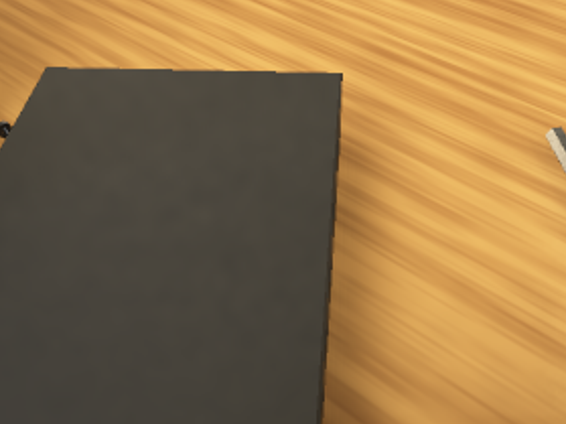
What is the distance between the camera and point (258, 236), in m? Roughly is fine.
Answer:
0.18m
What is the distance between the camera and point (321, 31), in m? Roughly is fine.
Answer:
0.30m
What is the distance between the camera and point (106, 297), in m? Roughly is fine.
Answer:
0.17m
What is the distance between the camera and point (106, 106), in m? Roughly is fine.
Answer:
0.22m
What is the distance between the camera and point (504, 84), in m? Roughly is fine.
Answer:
0.27m
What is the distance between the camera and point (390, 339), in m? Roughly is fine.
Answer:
0.19m
